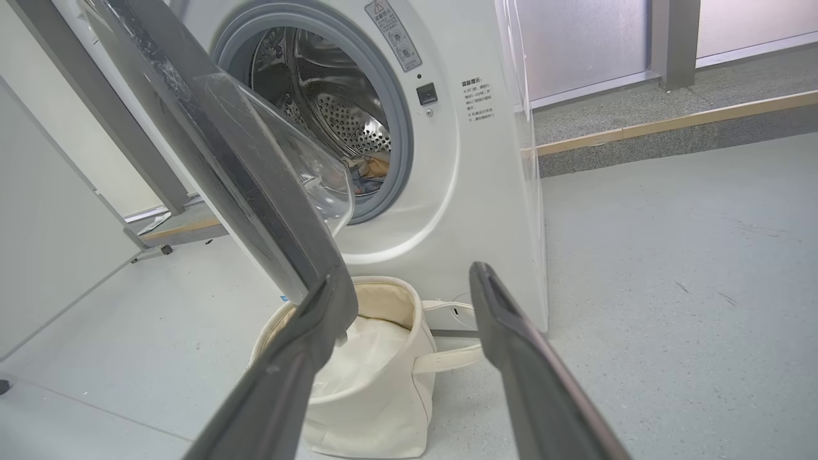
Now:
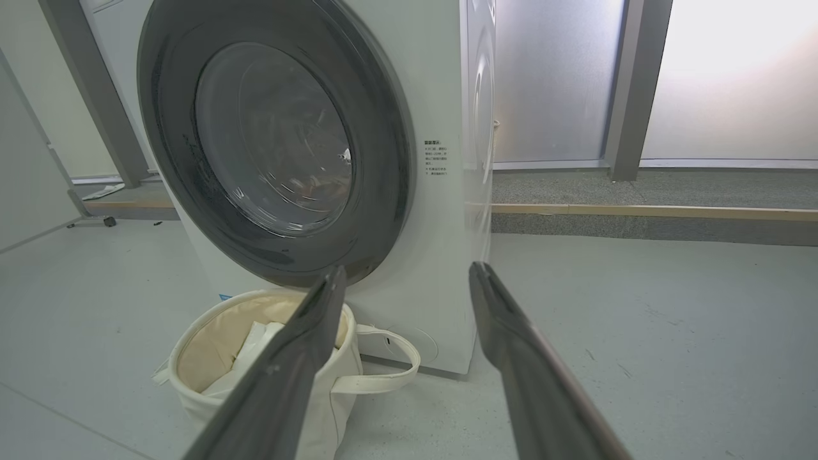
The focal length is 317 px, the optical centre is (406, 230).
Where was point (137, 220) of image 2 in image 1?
[190, 243]
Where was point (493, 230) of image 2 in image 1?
[542, 175]
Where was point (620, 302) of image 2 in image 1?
[706, 224]
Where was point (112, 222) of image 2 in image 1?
[169, 250]
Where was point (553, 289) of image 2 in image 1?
[623, 225]
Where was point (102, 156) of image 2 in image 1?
[144, 190]
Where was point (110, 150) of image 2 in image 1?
[150, 183]
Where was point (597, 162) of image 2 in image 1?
[643, 74]
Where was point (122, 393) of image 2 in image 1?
[214, 404]
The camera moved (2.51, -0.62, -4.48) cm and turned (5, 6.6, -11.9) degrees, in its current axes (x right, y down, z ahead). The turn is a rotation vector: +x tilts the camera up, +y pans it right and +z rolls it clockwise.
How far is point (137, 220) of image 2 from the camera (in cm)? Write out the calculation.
In image 1: (190, 243)
Lens distortion: small
With the camera's turn undone = (190, 243) rotated by (-5, -6.6, 11.9) degrees = (131, 220)
Shift in x = 131 − 137 = -6 px, too small to triangulate
Depth ≈ 184.2 cm
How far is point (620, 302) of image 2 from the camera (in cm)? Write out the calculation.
In image 1: (706, 224)
Lens distortion: too large to triangulate
Depth ≈ 80.0 cm
